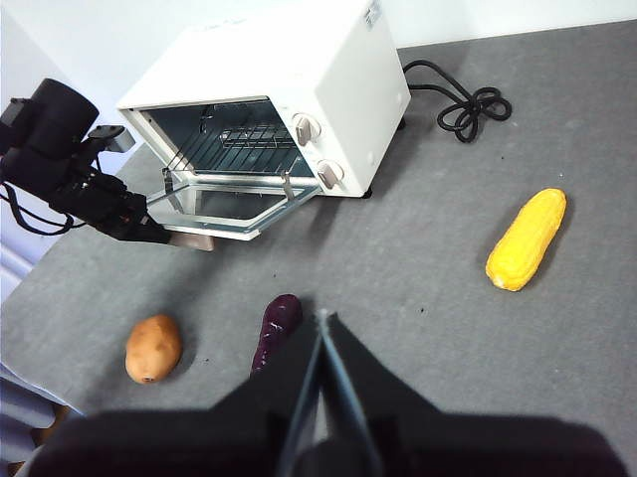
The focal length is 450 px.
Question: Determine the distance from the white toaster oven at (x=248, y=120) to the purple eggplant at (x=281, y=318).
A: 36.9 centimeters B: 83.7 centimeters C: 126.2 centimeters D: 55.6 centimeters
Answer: A

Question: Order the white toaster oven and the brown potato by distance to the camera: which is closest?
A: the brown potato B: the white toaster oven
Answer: A

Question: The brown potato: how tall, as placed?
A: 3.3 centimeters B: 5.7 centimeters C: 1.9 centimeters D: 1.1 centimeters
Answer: B

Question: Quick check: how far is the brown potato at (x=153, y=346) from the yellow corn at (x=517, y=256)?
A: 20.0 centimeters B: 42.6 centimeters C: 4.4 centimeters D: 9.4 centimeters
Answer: B

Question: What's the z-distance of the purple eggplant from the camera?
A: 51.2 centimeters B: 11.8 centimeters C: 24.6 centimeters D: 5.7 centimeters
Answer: A

